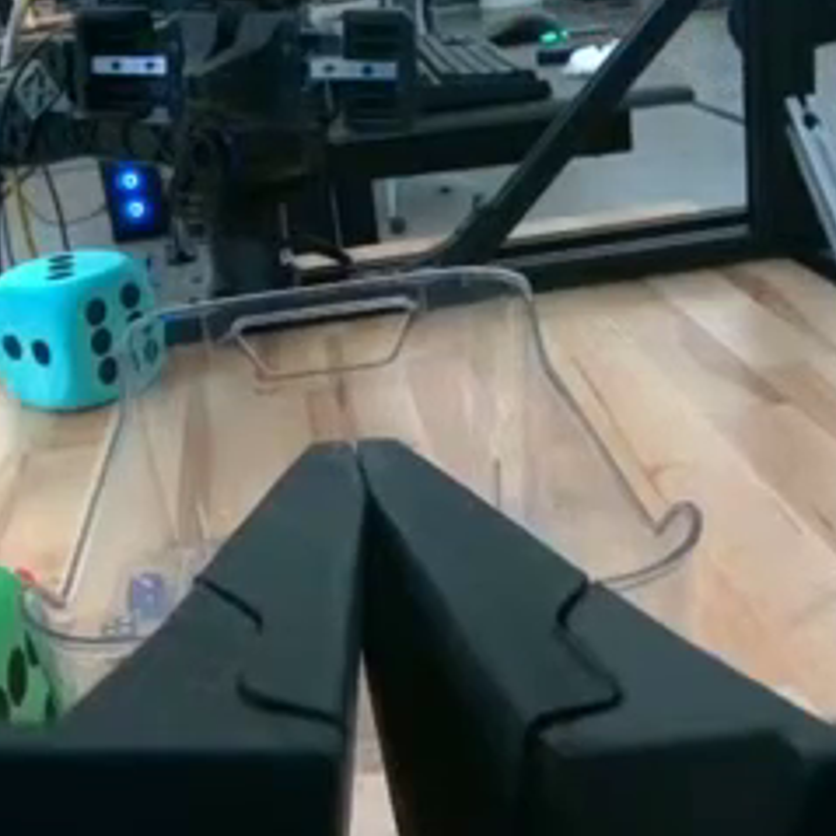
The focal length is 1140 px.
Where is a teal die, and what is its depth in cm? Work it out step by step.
Location: (71, 327)
Edge pixels: (56, 253), (90, 407)
Apparent span = sqrt((90 - 56)^2 + (407 - 253)^2) = 158 px
Real span: about 9.7 cm
Depth = focal length * real span / apparent span = 1140 * 9.7 / 158 = 70.0 cm
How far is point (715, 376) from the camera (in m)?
0.594
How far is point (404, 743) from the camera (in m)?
0.084
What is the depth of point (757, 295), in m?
0.697
